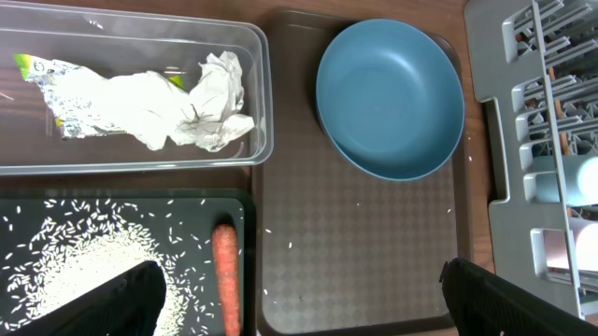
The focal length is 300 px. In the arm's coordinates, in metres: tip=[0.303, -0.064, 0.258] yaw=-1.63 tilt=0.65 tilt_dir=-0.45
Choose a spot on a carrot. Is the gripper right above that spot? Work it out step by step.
Carrot: at (222, 236)
Spot straight below the gripper: (234, 228)
Error right in the image: about -0.015 m
Error up in the image: about -0.007 m
Image right, in the arm's axes = (cos(yaw), sin(yaw)) = (cos(-1.63), sin(-1.63)) = (-0.059, -0.998)
Image up, in the arm's axes = (-sin(yaw), cos(yaw)) = (0.998, -0.059)
Move = error right * image right + error up * image up = -0.015 * (-0.059, -0.998) + (-0.007) * (0.998, -0.059) = (-0.006, 0.015) m
Target = tip + move = (0.303, -0.064) + (-0.006, 0.015) = (0.297, -0.049) m
Length of the move = sqrt((-0.006)^2 + 0.015^2) = 0.016 m
Lined up (within 0.02 m)? 0.016 < 0.02, so yes
